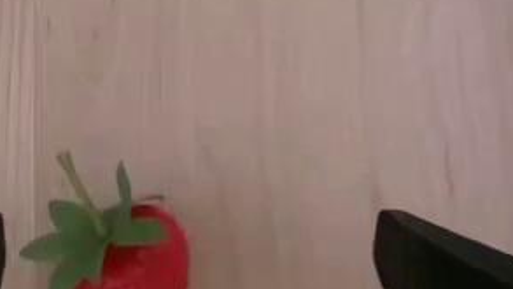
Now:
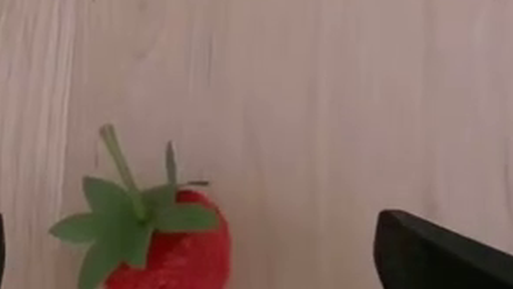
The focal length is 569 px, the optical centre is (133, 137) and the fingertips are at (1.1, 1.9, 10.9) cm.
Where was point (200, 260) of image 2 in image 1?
[158, 269]
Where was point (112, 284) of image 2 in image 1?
out of view
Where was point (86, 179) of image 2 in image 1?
[51, 201]
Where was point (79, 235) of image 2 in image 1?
[46, 254]
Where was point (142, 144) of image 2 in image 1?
[102, 162]
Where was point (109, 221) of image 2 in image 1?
[73, 239]
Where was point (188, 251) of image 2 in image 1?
[143, 261]
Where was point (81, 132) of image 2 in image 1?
[47, 155]
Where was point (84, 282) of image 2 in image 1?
out of view
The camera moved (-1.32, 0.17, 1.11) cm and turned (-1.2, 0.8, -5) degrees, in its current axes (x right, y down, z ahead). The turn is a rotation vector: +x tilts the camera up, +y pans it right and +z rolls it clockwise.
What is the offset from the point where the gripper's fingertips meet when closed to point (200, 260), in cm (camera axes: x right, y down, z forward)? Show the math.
Same point in image 1: (158, 269)
Lens distortion: small
Corrected for the turn = (158, 269) rotated by (1.2, -0.8, 5) degrees = (139, 258)
Parallax in x = 139 - 200 = -61 px
Pixels from centre = 139 - 133 = 6 px
Depth = (focal length × move right - pixels from centre × move ahead) / parallax = (569 × (-1.32) - 6 × 1.11) / (-61) = (-751.08 - 6.66) / (-61) = -757.74 / (-61) = 12.4 cm
Right of the camera = (x - centre x) × depth / focal length = (200 - 133) × 12.4 / 569 = 1.5 cm
Down from the camera = (y - centre y) × depth / focal length = (260 - 137) × 12.4 / 569 = 2.7 cm
Offset = (right, down, depth) - fingertips = (1.5, 2.7, 12.4) - (1.1, 1.9, 10.9) = (0.4, 0.8, 1.5) cm
Between the fingers? maybe
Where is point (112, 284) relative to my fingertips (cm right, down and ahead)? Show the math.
Same point in image 1: out of view, so can't triangulate
Estimated depth ≈ 12.1 cm
Right of the camera = (x - centre x) × depth / focal length = (112 - 133) × 12.1 / 569 = -0.4 cm
Down from the camera = (y - centre y) × depth / focal length = (284 - 137) × 12.1 / 569 = 3.1 cm
Offset = (right, down, depth) - fingertips = (-0.4, 3.1, 12.1) - (1.1, 1.9, 10.9) = (-1.5, 1.2, 1.2) cm
Between the fingers? maybe
